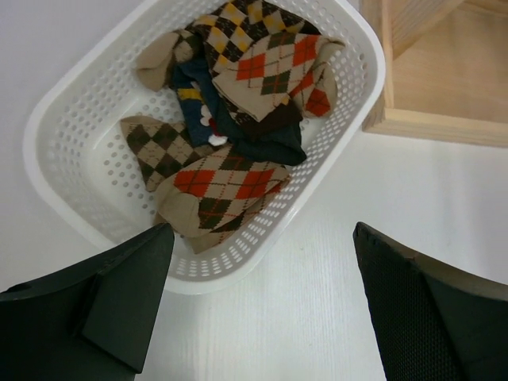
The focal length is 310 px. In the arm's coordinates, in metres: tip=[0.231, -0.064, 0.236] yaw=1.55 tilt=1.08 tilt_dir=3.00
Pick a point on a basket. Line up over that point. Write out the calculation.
Basket: pixel (82, 167)
Going straight down, the gripper lands at: (222, 243)
Error right in the picture ≈ -0.152 m
Error up in the picture ≈ 0.078 m
Picture right, in the arm's axes = (cos(yaw), sin(yaw)) = (cos(1.55), sin(1.55)) = (0.021, 1.000)
Picture up, in the arm's axes = (-sin(yaw), cos(yaw)) = (-1.000, 0.021)
Move = error right × picture right + error up × picture up = -0.152 × (0.021, 1.000) + 0.078 × (-1.000, 0.021) = (-0.081, -0.150) m
New position = tip + move = (0.231, -0.064) + (-0.081, -0.150) = (0.150, -0.214) m
Length of the move = √((-0.081)² + (-0.150)²) = 0.170 m
Lined up already (within 0.02 m)? 0.170 ≥ 0.02, so no
